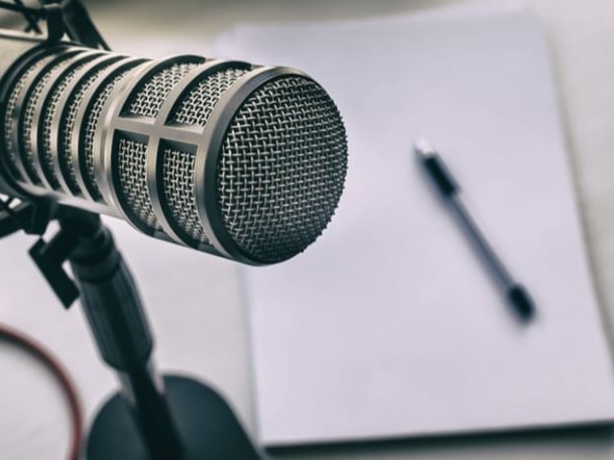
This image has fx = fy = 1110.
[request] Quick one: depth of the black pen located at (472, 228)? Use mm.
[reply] Somewhere near 668 mm.
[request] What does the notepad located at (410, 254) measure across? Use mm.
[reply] Roughly 203 mm.
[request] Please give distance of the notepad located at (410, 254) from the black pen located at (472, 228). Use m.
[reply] Close to 0.041 m.
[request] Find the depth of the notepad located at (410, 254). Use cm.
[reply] 66.6 cm or so.
